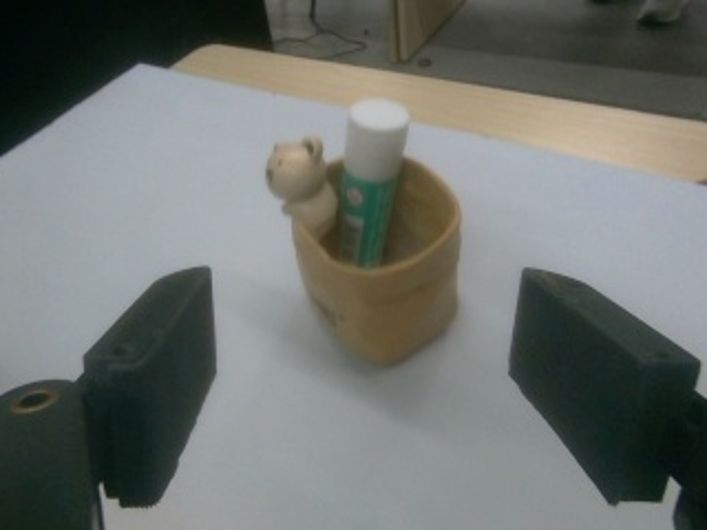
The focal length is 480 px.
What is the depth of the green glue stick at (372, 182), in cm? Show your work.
Actual span ≈ 2.4 cm
Edge pixels: (341, 179), (396, 186)
Span in the image = √((396 - 341)² + (186 - 179)²) = 55 px
Distance = focal length · actual span / span in the image = 480 · 2.4 / 55 = 20.9 cm
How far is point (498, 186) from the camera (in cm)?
31.3
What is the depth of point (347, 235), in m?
0.233
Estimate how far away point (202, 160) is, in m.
0.390
